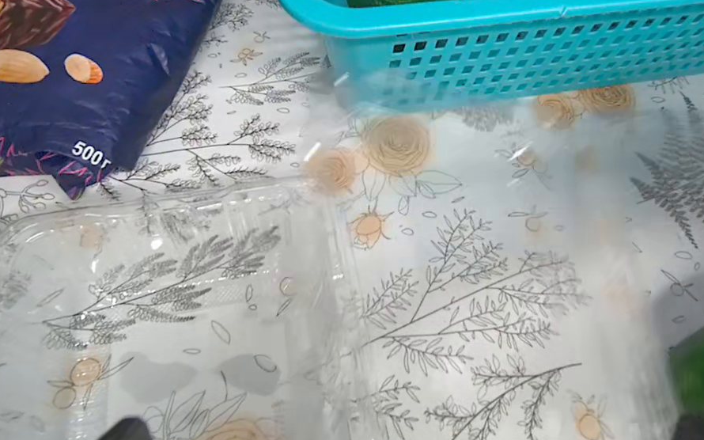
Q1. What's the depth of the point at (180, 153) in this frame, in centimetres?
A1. about 30.0cm

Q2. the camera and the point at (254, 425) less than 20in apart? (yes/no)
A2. yes

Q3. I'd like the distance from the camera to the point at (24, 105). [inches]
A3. about 10.0in

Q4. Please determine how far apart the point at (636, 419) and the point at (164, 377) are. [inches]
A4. about 8.2in

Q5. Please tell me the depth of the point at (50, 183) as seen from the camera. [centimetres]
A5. about 29.0cm

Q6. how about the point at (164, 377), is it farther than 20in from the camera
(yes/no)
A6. no

